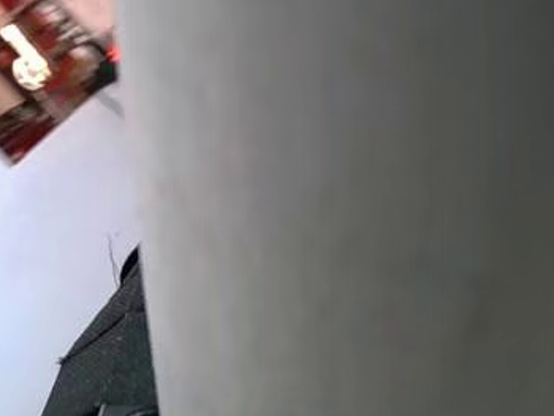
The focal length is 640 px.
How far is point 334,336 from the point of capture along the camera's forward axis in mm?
54

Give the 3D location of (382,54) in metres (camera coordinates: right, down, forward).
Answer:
(0.007, -0.010, 0.043)

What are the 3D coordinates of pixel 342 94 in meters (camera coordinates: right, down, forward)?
(0.005, -0.008, 0.045)

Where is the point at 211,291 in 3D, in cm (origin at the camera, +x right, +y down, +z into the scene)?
(-0.6, 0.7, 5.7)

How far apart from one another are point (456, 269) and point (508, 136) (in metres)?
0.011

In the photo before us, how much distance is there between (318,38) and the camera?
4.4cm

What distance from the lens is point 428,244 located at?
4.9 centimetres

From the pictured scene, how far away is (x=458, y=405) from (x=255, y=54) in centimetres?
3.5

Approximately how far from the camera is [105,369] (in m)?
0.070

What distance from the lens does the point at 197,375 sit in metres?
0.062

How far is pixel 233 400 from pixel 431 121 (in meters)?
0.032

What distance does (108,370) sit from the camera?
0.227 feet

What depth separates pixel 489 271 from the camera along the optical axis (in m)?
0.050

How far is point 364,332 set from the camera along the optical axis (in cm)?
5.4

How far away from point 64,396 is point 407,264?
0.041m

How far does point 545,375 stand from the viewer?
5.6 centimetres
